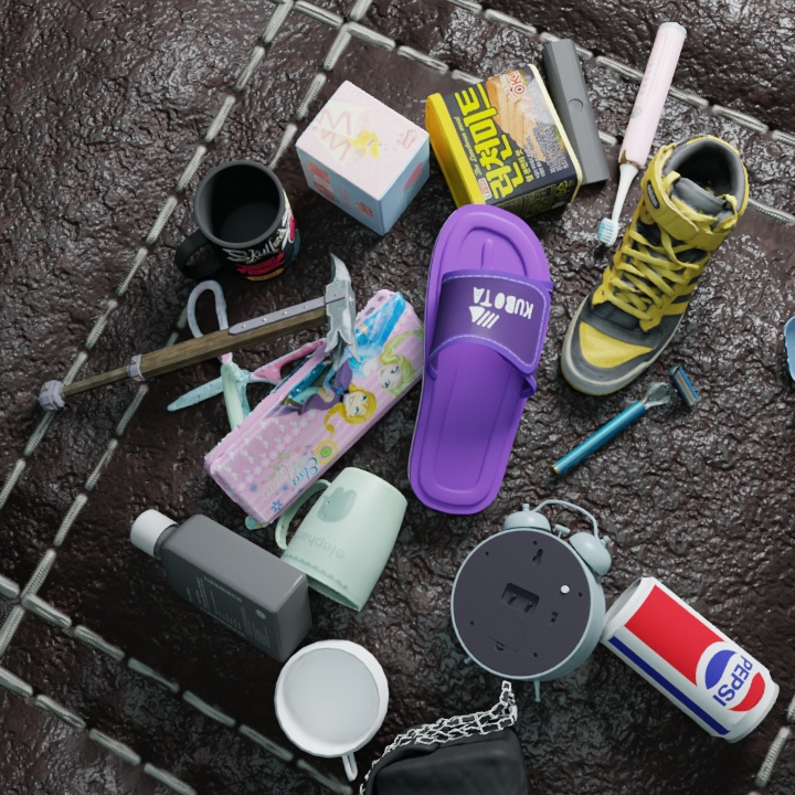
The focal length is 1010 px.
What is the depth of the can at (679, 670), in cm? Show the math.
Opposite edges: (616, 600), (762, 721)
True span across the line of sight ≈ 15.6 cm
Apparent span = √((762 - 616)² + (721 - 600)²) = 190 px
Distance from the camera = focal length · true span / apparent span = 1010 · 15.6 / 190 = 82.9 cm
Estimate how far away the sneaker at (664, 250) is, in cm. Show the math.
Opposite edges: (719, 138), (591, 394)
True span across the line of sight ≈ 24.6 cm
Apparent span = √((719 - 591)² + (394 - 138)²) = 286 px
Distance from the camera = focal length · true span / apparent span = 1010 · 24.6 / 286 = 86.9 cm
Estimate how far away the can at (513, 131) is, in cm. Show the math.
Opposite edges: (480, 82), (529, 217)
True span across the line of sight ≈ 13.2 cm
Apparent span = √((529 - 480)² + (217 - 82)²) = 144 px
Distance from the camera = focal length · true span / apparent span = 1010 · 13.2 / 144 = 92.6 cm
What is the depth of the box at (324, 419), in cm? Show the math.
Opposite edges: (228, 497), (415, 312)
True span across the line of sight ≈ 23.7 cm
Apparent span = √((415 - 228)² + (497 - 312)²) = 263 px
Distance from the camera = focal length · true span / apparent span = 1010 · 23.7 / 263 = 91.0 cm
